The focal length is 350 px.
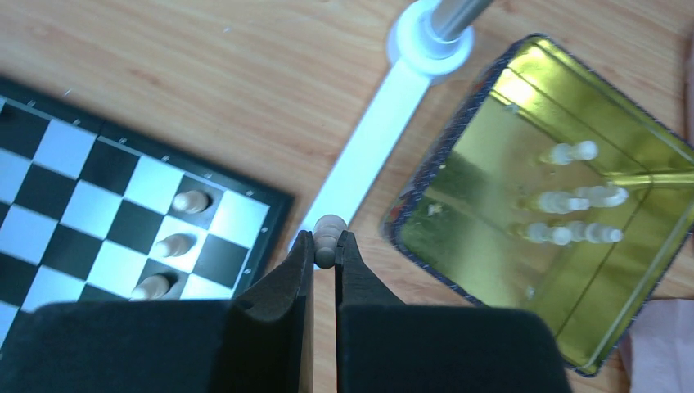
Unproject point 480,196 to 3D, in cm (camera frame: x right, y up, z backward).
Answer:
(10.8, -0.2, -27.6)

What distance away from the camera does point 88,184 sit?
0.24 meters

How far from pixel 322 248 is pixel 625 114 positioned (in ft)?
0.82

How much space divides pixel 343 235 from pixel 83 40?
0.26 metres

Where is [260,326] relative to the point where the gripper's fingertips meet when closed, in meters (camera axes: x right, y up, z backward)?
(-0.004, 0.003, 0.106)

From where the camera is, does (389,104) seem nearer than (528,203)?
Yes

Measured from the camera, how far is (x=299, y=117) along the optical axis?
10.60 inches

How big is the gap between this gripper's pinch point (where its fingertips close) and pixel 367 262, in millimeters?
130

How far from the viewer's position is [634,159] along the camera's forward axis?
281mm

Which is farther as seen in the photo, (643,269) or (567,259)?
(567,259)

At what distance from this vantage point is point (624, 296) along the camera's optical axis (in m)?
0.25

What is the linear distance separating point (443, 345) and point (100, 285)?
27.9 centimetres

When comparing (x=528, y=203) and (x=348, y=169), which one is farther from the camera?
(x=528, y=203)

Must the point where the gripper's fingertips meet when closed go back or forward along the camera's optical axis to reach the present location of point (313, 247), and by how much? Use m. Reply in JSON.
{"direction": "back", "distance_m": 0.029}

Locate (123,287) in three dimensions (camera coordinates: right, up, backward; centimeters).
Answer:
(-15.3, -6.5, -24.2)

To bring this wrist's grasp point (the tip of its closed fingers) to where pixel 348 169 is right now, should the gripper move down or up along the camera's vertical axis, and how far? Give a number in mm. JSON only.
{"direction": "up", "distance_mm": 38}

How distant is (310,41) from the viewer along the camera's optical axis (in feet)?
0.89

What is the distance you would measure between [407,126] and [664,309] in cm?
25.7

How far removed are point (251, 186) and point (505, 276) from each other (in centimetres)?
20.8

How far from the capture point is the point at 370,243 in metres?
0.27

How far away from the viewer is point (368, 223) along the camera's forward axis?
273 millimetres

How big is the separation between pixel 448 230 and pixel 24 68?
1.101ft

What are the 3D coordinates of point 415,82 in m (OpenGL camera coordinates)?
(0.052, 0.081, -0.255)

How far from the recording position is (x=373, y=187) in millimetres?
273

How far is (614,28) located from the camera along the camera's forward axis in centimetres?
29.1
